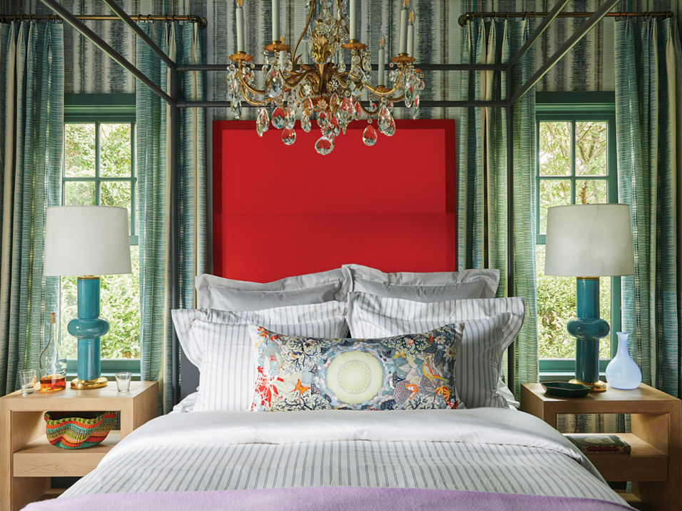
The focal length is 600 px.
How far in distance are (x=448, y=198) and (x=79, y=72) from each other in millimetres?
2169

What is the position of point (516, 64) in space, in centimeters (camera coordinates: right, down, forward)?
(95, -103, 324)

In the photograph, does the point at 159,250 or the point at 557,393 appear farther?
the point at 159,250

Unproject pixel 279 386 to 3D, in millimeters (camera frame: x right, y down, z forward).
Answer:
(-226, 482, 2218)

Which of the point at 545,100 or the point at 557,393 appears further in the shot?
the point at 545,100

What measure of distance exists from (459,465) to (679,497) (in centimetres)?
159

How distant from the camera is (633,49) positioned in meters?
3.23

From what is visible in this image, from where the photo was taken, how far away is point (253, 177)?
328cm

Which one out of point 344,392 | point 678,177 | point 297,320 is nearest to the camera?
point 344,392

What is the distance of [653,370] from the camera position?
10.4ft

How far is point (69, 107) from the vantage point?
3393 millimetres

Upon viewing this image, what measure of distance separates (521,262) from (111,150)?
7.85ft

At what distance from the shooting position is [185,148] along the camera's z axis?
10.7 ft

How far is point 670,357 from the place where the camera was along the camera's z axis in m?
3.18

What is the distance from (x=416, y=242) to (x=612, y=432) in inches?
58.8

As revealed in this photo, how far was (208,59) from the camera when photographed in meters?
3.34

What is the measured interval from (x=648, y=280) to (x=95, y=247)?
9.29 feet

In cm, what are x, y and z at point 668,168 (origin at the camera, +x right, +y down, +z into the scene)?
(176, -47, 319)

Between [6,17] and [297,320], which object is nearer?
[297,320]

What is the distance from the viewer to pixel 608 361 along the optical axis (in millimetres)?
3423

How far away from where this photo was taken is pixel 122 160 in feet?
11.5

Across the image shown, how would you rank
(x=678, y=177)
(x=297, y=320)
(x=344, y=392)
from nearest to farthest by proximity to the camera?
(x=344, y=392)
(x=297, y=320)
(x=678, y=177)

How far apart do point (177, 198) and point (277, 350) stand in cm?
125
